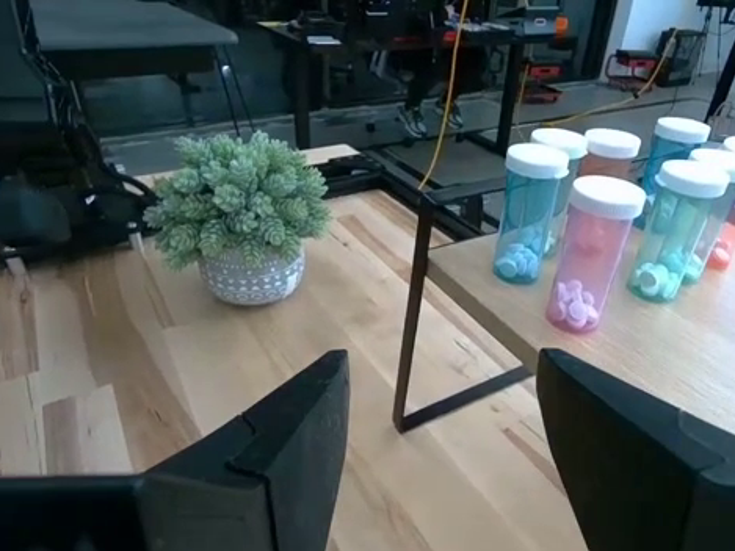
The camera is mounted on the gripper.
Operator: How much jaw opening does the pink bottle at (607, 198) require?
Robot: 2.2 centimeters.
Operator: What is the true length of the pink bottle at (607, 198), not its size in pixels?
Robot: 6.4 centimeters.
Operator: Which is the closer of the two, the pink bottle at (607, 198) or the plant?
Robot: The pink bottle.
